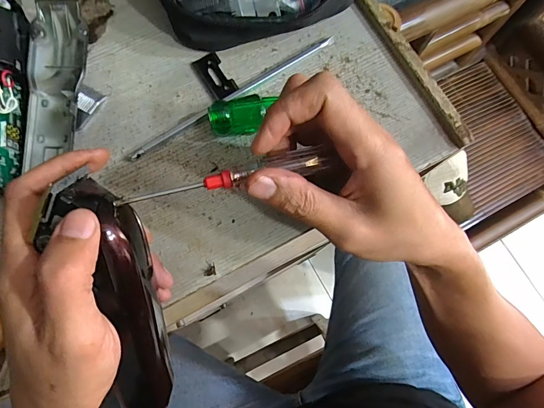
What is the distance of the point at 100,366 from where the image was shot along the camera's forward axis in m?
0.178

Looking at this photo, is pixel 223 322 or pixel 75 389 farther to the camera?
pixel 223 322

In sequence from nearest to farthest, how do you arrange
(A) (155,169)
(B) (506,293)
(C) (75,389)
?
(C) (75,389) → (A) (155,169) → (B) (506,293)

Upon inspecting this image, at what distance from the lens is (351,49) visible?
30.0cm

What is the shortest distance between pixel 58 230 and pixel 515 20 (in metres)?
1.130

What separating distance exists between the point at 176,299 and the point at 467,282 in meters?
0.209

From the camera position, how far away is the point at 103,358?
17.8 cm

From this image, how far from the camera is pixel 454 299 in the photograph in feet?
0.905

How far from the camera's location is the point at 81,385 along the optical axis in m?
0.176

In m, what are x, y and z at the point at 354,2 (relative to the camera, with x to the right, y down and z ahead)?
(0.072, -0.174, 0.306)

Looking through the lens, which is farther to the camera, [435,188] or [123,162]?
[435,188]

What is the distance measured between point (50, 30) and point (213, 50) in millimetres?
126

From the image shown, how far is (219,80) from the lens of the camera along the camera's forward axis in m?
0.288

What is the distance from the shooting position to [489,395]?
343 mm

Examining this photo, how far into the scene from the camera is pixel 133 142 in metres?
0.275

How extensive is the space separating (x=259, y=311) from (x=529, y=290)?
2.962 ft

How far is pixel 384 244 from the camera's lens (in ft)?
0.682

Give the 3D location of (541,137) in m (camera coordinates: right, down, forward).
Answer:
(0.719, -0.178, 0.944)

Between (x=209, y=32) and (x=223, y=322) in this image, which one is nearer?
(x=209, y=32)

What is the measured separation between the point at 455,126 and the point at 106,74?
11.08 inches

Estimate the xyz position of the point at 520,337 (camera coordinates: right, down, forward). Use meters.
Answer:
(0.223, 0.120, 0.318)

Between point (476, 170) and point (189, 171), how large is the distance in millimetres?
920

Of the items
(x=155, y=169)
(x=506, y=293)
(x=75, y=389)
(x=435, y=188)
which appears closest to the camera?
(x=75, y=389)
